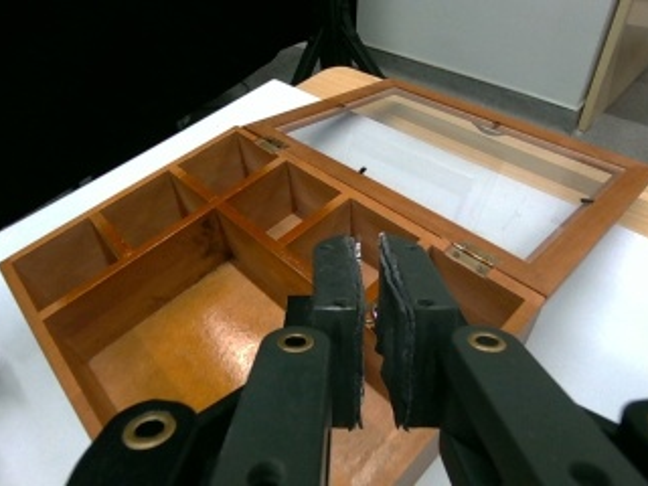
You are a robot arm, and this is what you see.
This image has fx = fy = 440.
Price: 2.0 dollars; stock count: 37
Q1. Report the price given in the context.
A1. The price is 2.0 dollars.

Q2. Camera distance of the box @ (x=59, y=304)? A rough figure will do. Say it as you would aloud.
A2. two hundred fifty-one millimetres

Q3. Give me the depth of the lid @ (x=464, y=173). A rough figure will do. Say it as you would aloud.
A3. three hundred fifty-four millimetres

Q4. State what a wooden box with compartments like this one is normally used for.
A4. It is normally used for storing and sorting small items.

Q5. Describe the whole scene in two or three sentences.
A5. An open wooden box with several compartments sits on a white surface, its hinged lid with a clear panel folded back. The dark jaws of a gripper reach in from the bottom of the view, in front of the box. Behind it are a large black area, a pale panel and a grey floor.

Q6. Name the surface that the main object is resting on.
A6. A white tabletop

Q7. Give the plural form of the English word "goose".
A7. Geese

